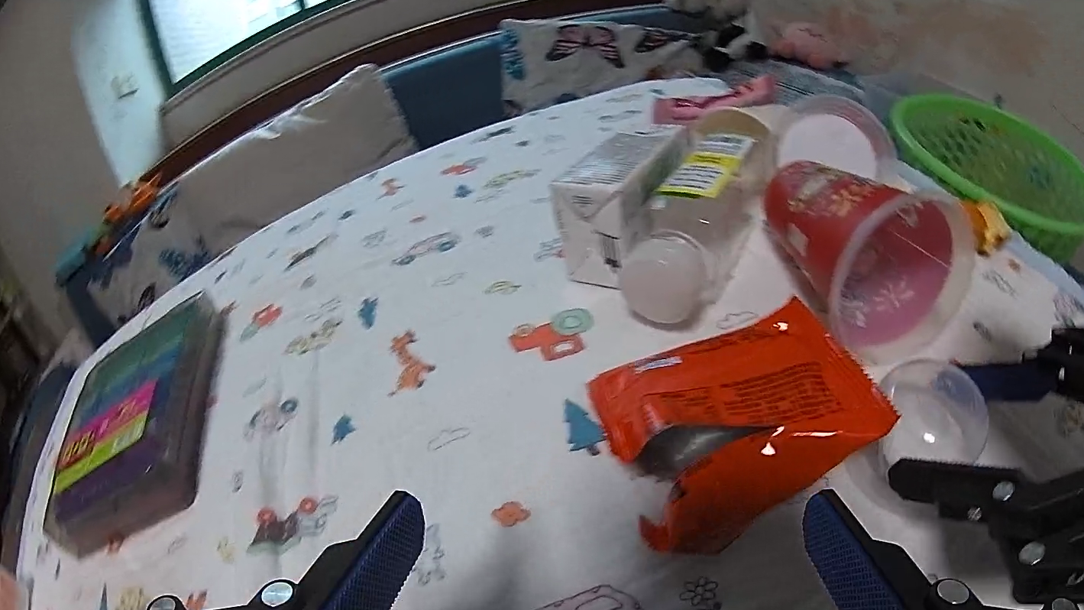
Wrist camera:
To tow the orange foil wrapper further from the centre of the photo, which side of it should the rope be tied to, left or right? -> Right.
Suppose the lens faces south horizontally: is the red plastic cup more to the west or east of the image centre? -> West.
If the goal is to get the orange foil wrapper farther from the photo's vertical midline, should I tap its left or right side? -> Left.
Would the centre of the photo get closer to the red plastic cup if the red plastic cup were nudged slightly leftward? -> Yes.
